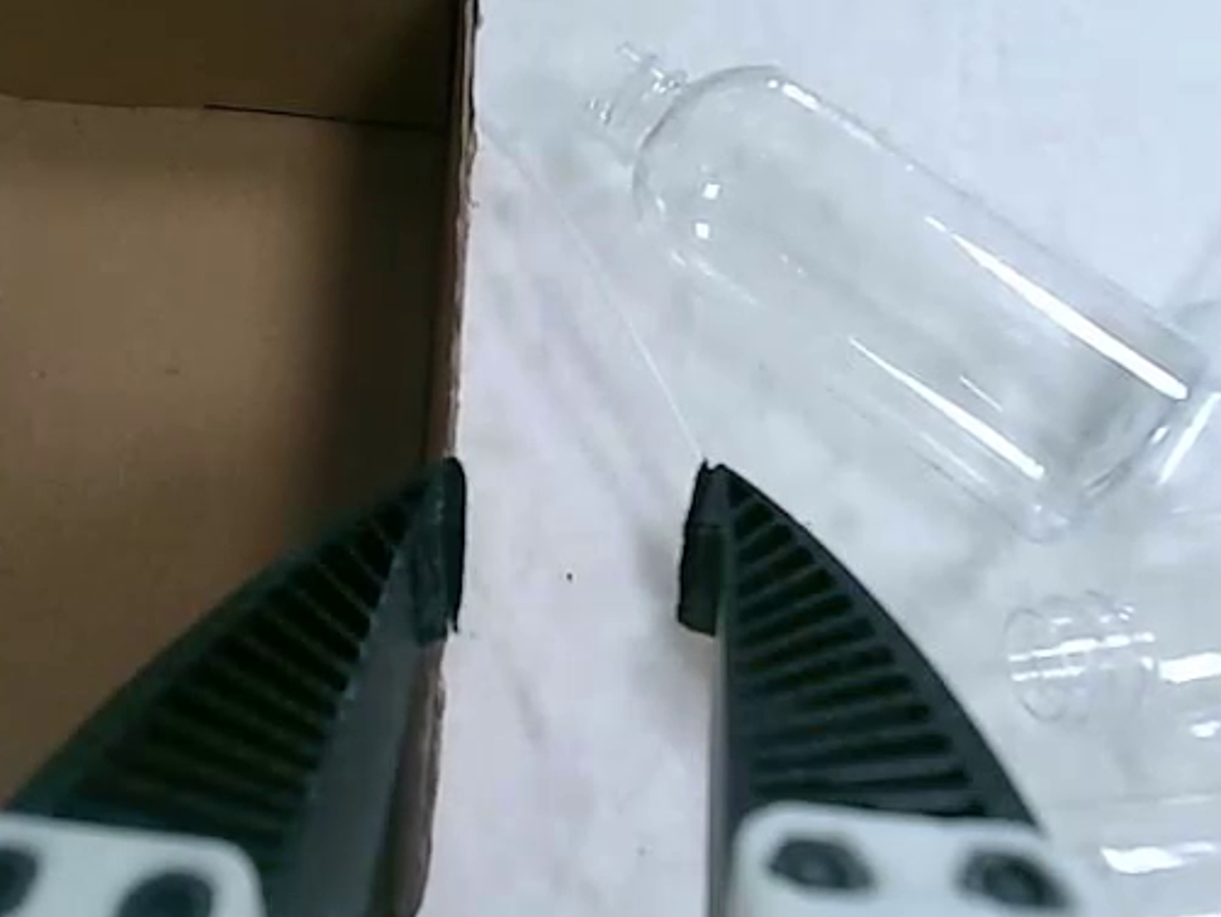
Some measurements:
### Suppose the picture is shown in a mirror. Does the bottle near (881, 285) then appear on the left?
yes

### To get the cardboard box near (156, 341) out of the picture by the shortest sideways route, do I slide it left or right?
left

